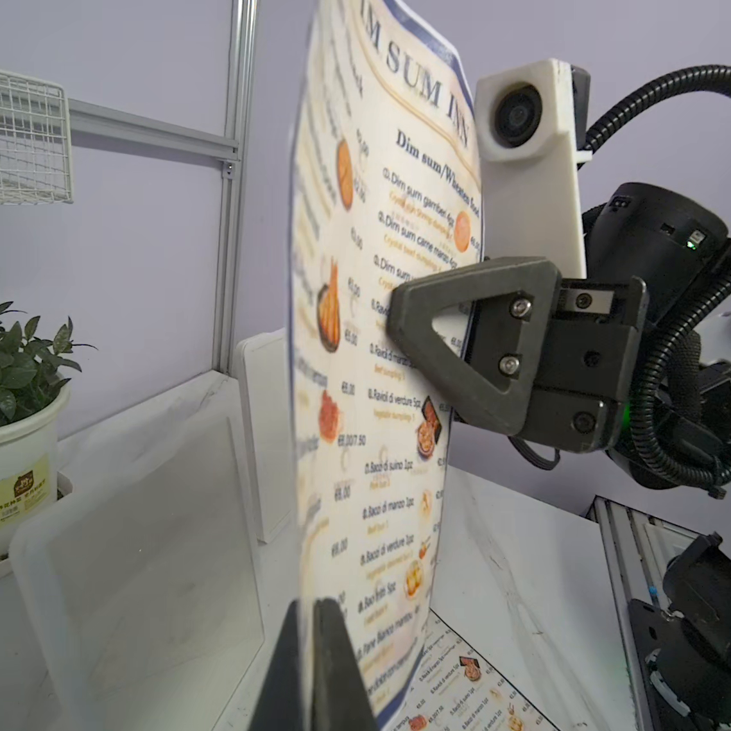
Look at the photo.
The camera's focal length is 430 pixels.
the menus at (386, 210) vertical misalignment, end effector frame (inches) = 2.8 up
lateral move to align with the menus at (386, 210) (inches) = 0.8 right
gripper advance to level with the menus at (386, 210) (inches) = 3.0
